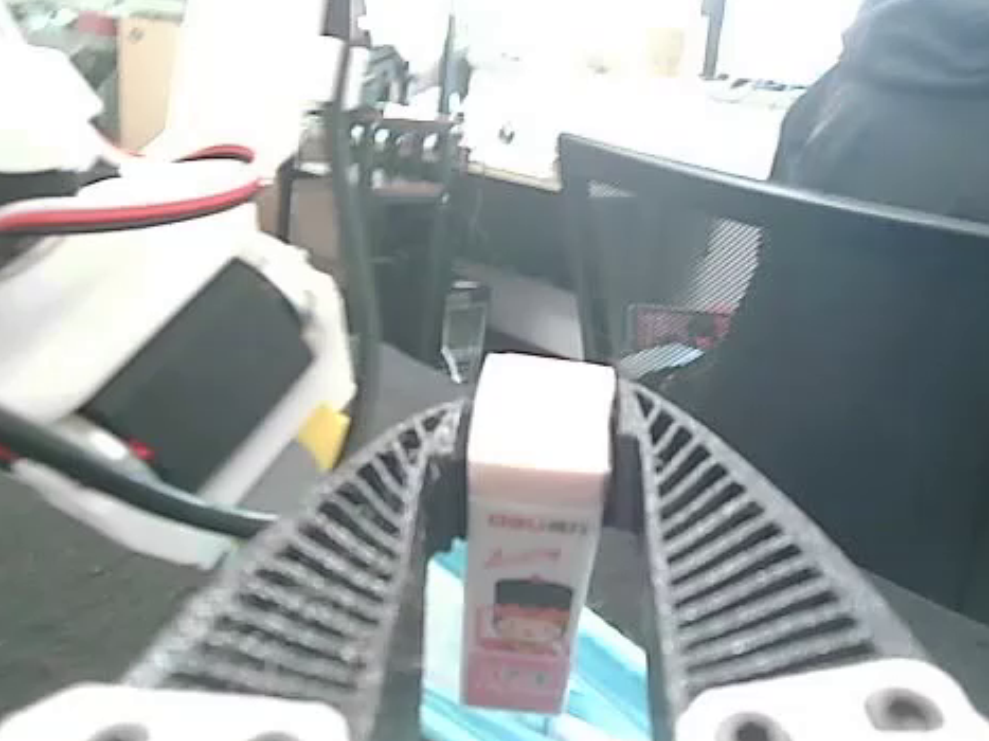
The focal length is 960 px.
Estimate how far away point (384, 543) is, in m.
0.099
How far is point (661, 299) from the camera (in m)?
0.827
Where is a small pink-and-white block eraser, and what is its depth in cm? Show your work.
Pixel: (534, 572)
Opposite edges: (467, 527), (597, 543)
Span in pixels = sqrt((597 - 467)**2 + (543 - 527)**2) = 131 px
Actual span ~ 1.8 cm
Distance = focal length * actual span / span in pixels = 960 * 1.8 / 131 = 13.2 cm
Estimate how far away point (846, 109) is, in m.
0.829
